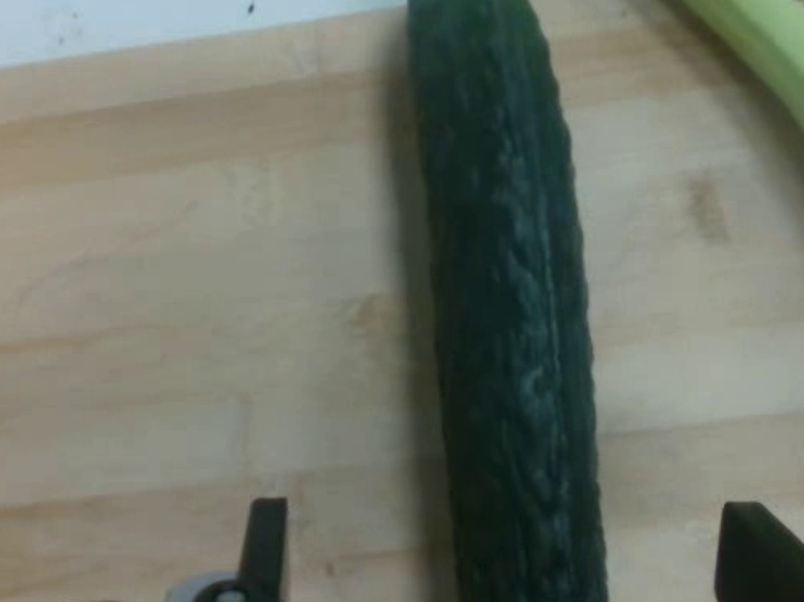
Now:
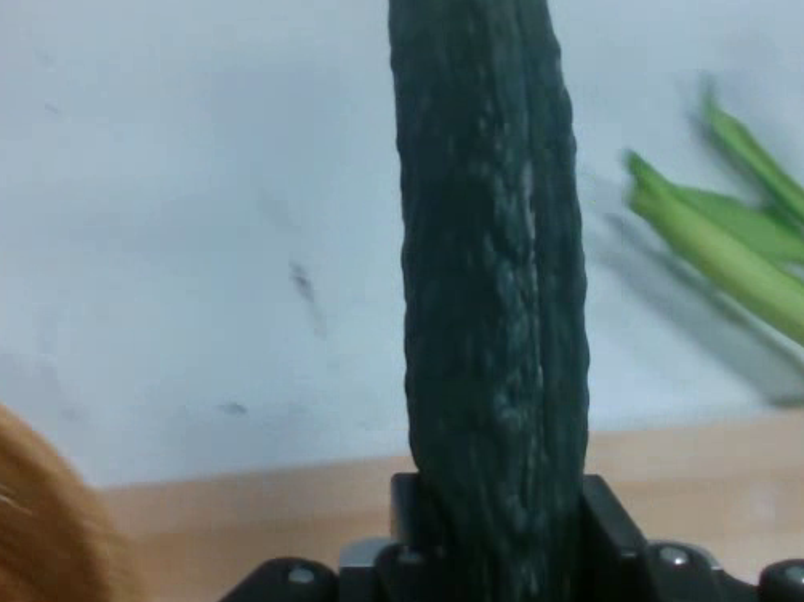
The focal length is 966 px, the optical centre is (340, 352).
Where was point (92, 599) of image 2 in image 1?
out of view
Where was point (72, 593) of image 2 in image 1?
out of view
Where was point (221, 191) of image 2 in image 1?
out of view
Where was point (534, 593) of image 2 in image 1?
moved
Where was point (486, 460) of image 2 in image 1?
moved
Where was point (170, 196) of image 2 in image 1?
out of view
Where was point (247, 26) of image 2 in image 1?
out of view
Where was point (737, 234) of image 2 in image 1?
out of view
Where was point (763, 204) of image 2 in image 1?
out of view
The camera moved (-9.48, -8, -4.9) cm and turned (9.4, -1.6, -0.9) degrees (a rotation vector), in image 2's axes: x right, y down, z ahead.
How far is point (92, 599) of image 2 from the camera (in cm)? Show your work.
Same point in image 1: out of view, so can't triangulate
Depth: about 29.3 cm
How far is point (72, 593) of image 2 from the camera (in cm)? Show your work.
Same point in image 1: out of view, so can't triangulate
Depth: about 31.9 cm
